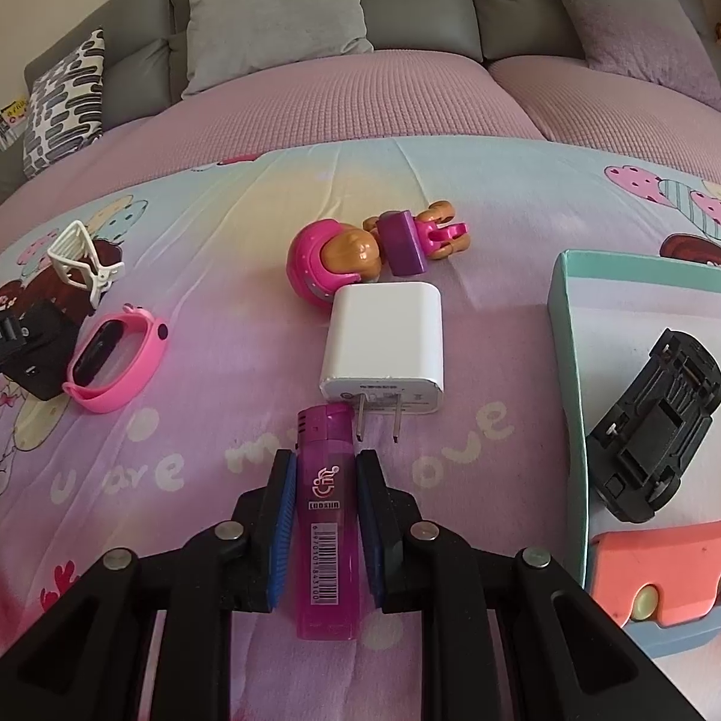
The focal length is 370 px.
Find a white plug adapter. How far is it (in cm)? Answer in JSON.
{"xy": [383, 361], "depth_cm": 11.8}
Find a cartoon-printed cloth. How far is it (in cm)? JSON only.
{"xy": [76, 483], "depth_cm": 14.8}
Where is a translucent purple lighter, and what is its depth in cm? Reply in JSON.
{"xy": [326, 545], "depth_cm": 10.3}
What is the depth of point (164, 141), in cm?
43.5
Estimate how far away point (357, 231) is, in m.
0.138
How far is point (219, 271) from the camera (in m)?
0.200
